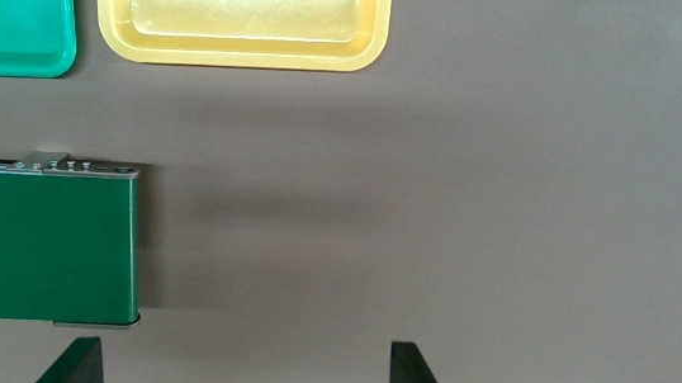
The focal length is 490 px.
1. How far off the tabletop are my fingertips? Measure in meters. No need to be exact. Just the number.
0.35
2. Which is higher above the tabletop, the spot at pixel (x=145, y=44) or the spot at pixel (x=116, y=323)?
spot at pixel (x=116, y=323)
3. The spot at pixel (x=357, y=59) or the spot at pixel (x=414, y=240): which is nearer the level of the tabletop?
spot at pixel (x=414, y=240)
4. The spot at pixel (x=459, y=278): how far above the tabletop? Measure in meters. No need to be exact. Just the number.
0.00
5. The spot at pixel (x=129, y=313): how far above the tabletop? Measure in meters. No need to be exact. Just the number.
0.07
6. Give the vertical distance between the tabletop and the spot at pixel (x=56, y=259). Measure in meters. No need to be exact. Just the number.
0.07
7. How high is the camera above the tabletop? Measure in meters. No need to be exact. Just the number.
0.50
